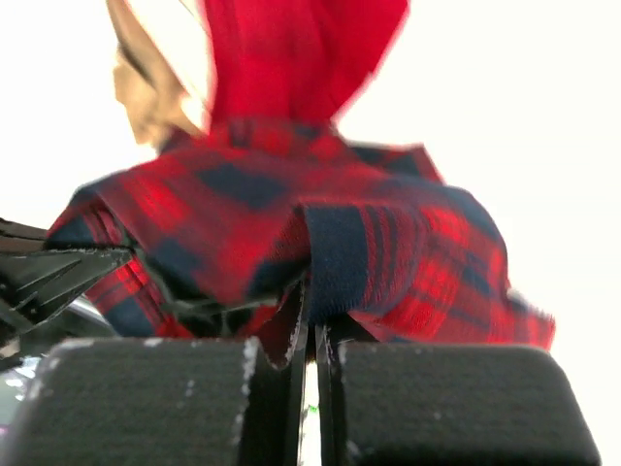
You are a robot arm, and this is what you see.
- Pixel column 51, row 79 — depth, in centimetres?
- 61.1 cm.
- Please verify whether the lens is less than 70 cm from pixel column 74, row 263. Reply YES or NO.
- YES.
- Distance, pixel column 586, row 360 to pixel column 433, row 116, in centimetres?
- 33.7 cm.
- Along the viewing direction, how far away is pixel column 564, row 361, in centimetres?
- 42.3 cm.
- How far does the camera sit from pixel column 81, row 117, in centimetres?
- 59.6 cm.
- depth of pixel column 433, row 116
(Unit: centimetres)
- 47.9 cm.
- What distance is pixel column 32, row 191 from the camera at, in centimetres?
- 60.5 cm.
- What's the range from the camera to pixel column 586, row 360, in centimetres?
- 42.0 cm.
